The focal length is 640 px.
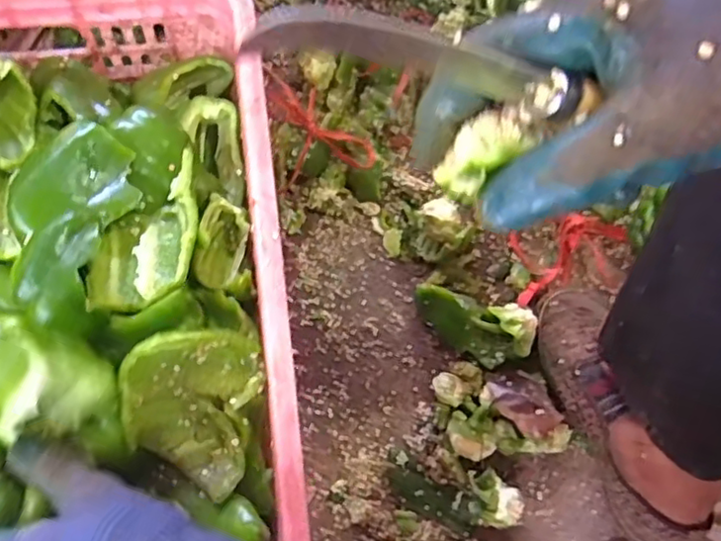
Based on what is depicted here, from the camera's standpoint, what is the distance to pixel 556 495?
0.68 meters

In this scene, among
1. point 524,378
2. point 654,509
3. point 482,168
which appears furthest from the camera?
point 524,378

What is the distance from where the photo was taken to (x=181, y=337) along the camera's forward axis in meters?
0.37

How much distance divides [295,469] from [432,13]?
0.58 m

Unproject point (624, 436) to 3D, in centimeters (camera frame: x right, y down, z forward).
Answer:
(23.6, 15.2, 61.3)

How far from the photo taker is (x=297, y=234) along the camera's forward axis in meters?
0.71

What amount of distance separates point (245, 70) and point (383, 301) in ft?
1.10

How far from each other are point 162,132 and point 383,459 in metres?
0.40

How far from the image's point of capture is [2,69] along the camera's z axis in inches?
16.82

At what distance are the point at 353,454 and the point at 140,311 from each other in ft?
1.14

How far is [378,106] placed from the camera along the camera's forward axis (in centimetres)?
72.3

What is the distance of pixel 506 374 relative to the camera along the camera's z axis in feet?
2.24

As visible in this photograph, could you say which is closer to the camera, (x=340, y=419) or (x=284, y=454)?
(x=284, y=454)

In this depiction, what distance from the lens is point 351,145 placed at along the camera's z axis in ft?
2.29

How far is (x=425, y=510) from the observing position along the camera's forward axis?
0.65 metres

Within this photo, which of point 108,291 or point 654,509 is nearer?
point 108,291

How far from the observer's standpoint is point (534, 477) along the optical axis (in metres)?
0.68

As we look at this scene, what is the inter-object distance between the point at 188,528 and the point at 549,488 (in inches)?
18.57

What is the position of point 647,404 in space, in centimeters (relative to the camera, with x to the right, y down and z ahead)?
(23.9, 11.4, 57.5)

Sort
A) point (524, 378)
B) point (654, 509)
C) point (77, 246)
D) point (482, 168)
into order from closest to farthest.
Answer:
point (482, 168), point (77, 246), point (654, 509), point (524, 378)

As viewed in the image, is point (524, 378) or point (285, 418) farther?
point (524, 378)

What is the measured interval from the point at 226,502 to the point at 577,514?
435 mm

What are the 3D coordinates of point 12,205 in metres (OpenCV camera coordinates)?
(-0.229, -0.044, 0.396)
